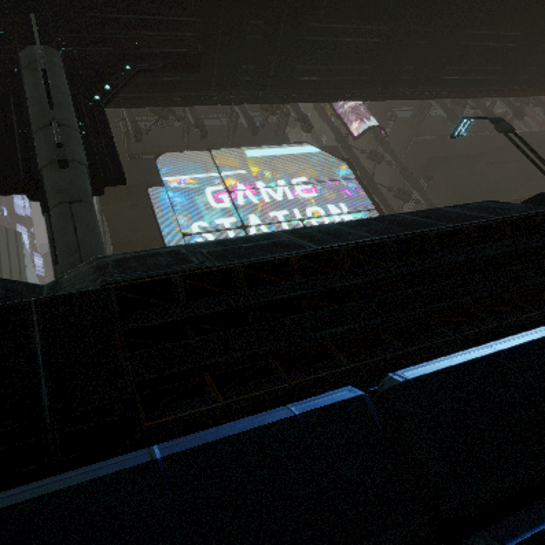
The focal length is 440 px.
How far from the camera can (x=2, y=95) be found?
922 centimetres

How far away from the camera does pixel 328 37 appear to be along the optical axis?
13.7 metres

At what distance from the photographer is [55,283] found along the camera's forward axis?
3.97 m

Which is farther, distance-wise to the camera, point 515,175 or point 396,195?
point 515,175

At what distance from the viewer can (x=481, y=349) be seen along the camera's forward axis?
2933 millimetres

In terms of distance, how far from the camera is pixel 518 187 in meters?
24.5

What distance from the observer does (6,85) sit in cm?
918

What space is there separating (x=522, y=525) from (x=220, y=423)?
172cm

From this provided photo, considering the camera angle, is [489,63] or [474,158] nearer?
[489,63]

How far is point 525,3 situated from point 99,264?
17.7m

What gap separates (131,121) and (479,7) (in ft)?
42.8

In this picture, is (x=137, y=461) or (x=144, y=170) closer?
(x=137, y=461)

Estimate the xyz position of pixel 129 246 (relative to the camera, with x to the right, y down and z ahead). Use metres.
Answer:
(-5.43, -0.96, 16.65)

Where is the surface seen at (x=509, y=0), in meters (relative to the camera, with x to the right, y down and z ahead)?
(7.74, -8.83, 15.17)

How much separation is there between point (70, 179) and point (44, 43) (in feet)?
19.5

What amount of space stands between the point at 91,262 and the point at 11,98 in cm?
709

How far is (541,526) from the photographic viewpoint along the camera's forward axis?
2.23 meters

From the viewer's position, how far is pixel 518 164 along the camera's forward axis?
85.5ft

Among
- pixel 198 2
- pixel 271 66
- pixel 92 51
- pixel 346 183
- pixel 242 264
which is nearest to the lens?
pixel 242 264

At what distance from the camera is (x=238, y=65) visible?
43.4 feet

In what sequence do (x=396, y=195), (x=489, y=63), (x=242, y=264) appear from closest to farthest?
(x=242, y=264), (x=489, y=63), (x=396, y=195)

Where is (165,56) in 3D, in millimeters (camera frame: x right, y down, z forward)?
(-2712, -5403, 11423)

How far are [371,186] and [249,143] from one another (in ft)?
22.1
